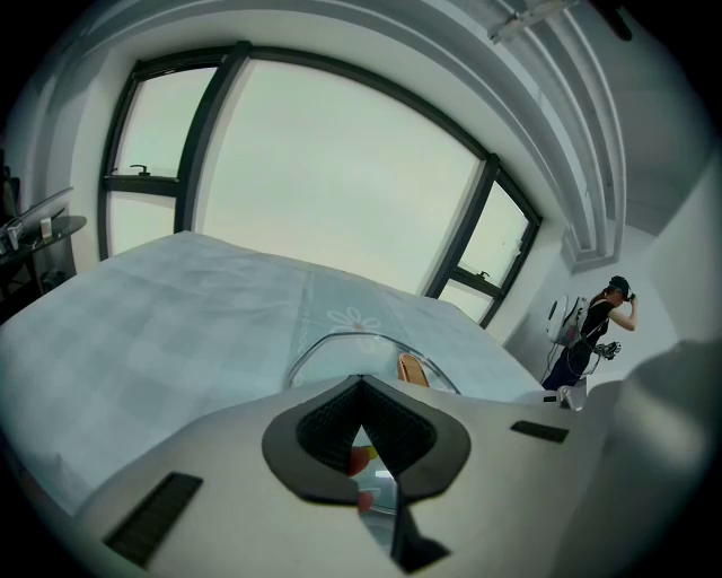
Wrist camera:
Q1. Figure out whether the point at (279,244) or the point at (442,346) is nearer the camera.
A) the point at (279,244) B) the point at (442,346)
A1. B

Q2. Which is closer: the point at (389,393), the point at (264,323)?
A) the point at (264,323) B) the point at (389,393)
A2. B

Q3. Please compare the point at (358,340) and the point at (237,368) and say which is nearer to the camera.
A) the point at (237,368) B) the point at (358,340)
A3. A

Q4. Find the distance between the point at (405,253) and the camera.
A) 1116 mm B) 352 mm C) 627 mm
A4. A

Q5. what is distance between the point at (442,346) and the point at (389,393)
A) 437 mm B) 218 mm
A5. A

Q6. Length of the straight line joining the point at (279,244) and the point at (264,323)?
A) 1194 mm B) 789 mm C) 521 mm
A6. B

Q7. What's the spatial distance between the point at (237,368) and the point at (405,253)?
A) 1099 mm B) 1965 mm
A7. A

